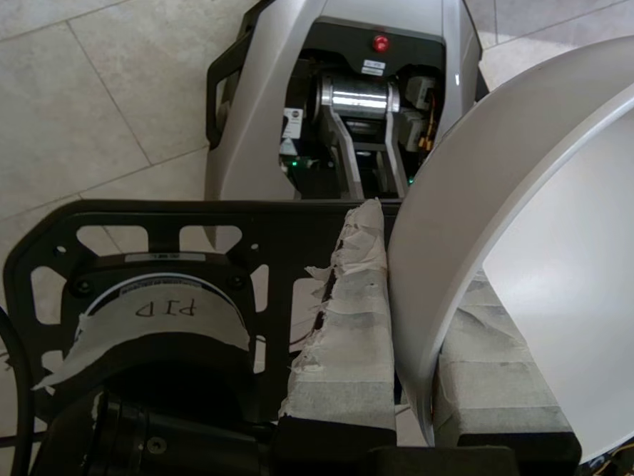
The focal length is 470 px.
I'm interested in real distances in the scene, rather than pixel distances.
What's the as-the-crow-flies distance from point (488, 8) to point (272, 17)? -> Close to 596 millimeters.
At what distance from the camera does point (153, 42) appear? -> Around 1009 millimeters.
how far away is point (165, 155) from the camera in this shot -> Looks like 1153 millimeters.
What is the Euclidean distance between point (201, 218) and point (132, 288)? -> Somewhere around 61 millimeters.
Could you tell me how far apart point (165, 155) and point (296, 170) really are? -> 323 millimeters or so.
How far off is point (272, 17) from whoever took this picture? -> About 797 millimeters from the camera.
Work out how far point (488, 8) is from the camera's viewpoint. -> 1091 millimeters from the camera.
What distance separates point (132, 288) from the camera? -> Roughly 252 millimeters.
